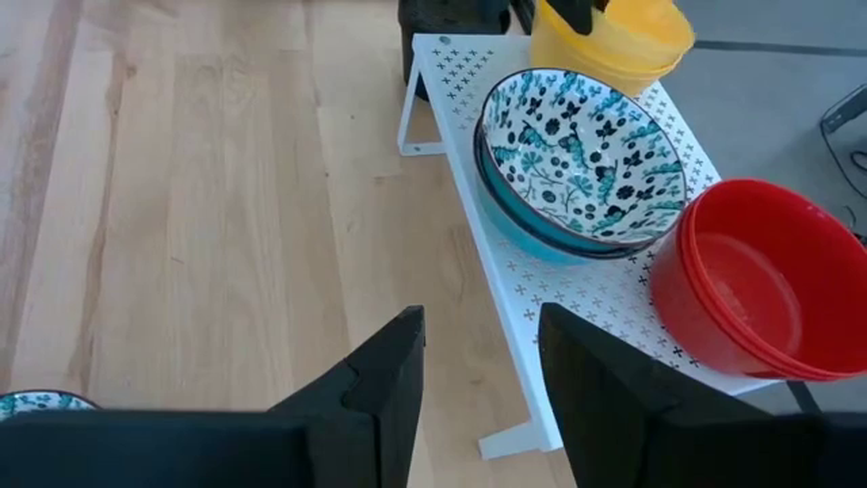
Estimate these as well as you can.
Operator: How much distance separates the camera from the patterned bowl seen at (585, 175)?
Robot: 11.3 inches
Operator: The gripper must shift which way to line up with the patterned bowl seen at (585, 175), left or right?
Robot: right
